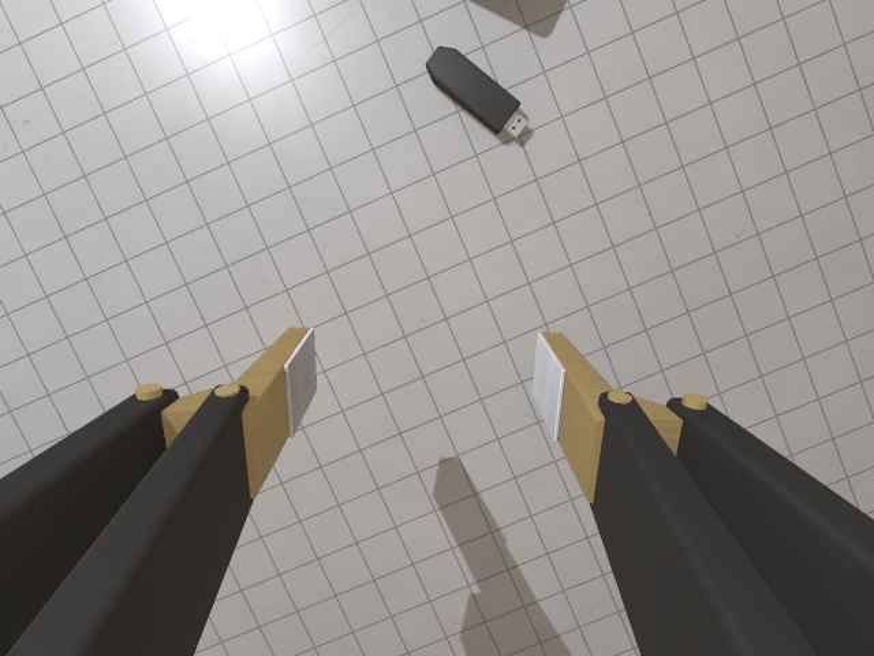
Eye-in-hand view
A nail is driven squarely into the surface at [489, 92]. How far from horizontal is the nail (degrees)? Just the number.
89
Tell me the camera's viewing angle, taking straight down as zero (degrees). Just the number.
6
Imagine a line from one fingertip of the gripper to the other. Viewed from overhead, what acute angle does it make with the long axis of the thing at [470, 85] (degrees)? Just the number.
37
